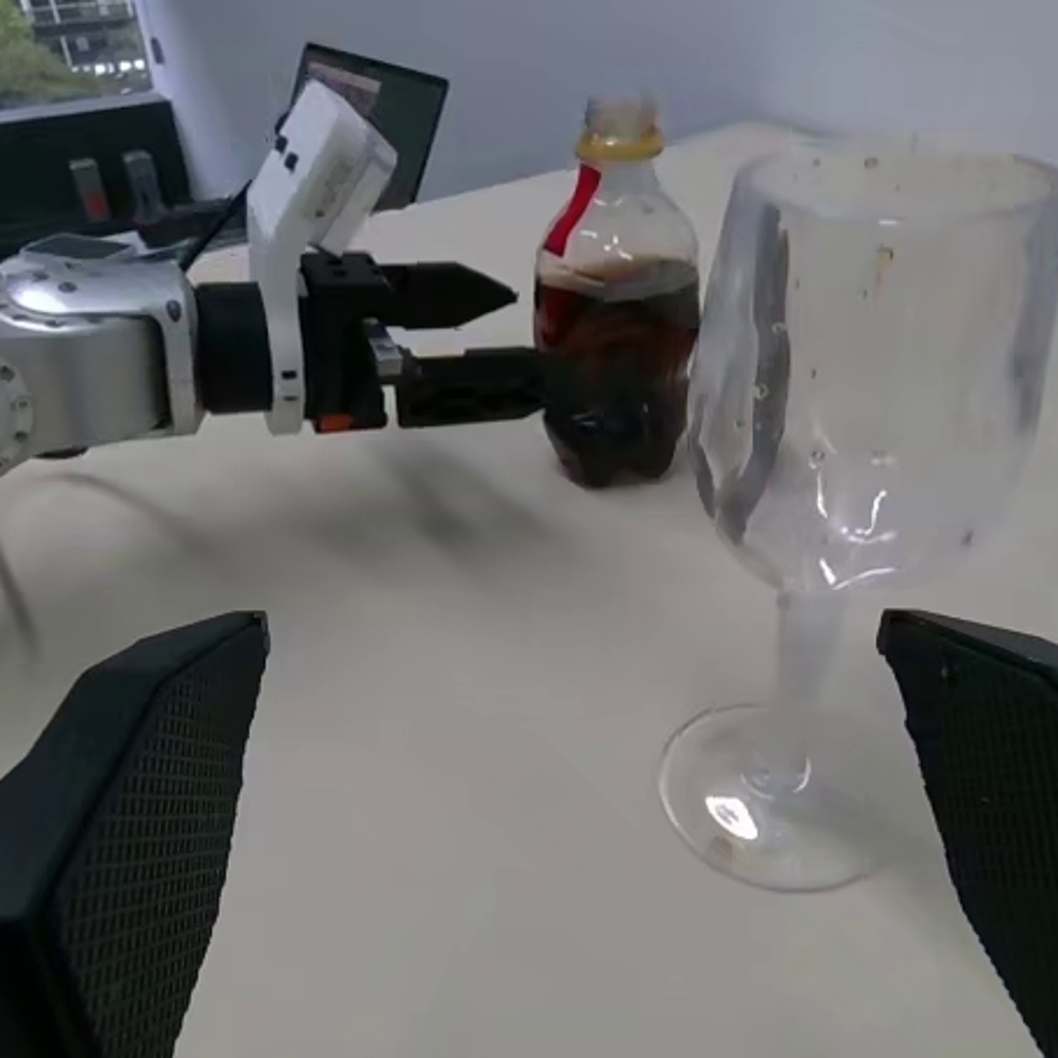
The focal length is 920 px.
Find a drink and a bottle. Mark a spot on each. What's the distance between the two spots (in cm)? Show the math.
Drink: pixel (623, 320), depth ≈ 35.2 cm
Bottle: pixel (618, 255), depth ≈ 34.4 cm
Gap in the image plane ≈ 2.3 cm
Depth gap = 35.2 − 34.4 = 0.8 cm
Total distance = √(gap in the image plane² + depth gap²) = √(2.3² + 0.8²) = 2.4 cm
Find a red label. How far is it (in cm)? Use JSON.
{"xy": [555, 243], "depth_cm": 35.2}
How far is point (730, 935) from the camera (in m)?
0.242
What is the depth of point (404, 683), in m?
0.320
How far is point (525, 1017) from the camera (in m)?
0.228
